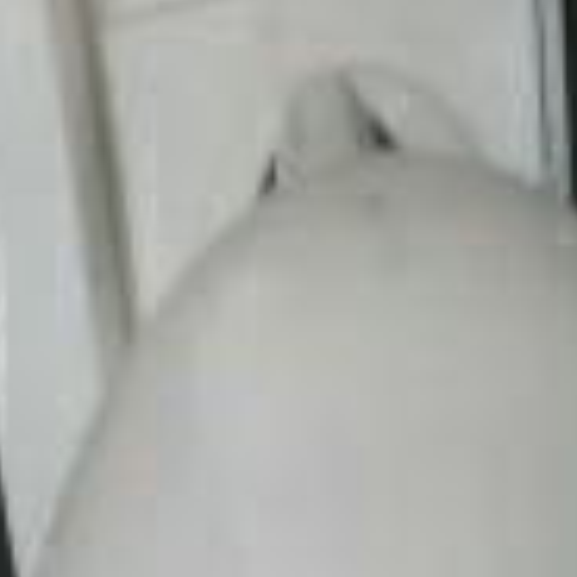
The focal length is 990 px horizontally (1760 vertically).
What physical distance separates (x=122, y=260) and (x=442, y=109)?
0.078 m

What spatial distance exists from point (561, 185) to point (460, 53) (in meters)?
0.066

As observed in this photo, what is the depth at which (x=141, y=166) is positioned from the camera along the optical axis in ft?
0.427

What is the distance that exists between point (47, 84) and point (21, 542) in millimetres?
48

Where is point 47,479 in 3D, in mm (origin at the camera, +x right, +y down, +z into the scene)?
(-43, 19, 177)

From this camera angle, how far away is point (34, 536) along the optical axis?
0.587 ft

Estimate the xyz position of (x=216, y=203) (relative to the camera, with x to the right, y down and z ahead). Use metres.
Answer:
(-0.010, -0.006, 0.131)

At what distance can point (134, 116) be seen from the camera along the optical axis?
129 millimetres

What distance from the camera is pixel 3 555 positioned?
0.215m

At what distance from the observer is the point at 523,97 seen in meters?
0.128

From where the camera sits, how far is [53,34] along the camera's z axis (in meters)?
0.162

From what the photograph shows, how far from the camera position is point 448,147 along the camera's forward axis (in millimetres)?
125

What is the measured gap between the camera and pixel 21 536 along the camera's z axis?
7.03 inches

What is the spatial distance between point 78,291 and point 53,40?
0.082 ft

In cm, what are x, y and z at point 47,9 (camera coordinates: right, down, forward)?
(-3.9, -2.6, 16.0)

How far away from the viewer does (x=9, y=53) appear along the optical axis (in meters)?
0.162
